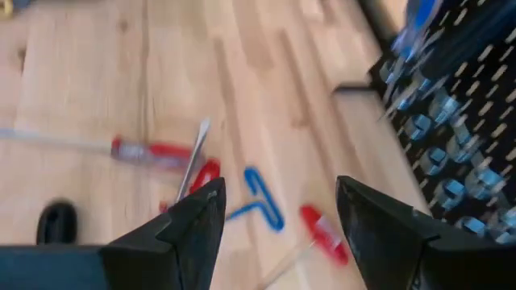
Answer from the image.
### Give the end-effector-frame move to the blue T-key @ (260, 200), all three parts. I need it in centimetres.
0.7 left, then 11.0 down, then 16.0 forward

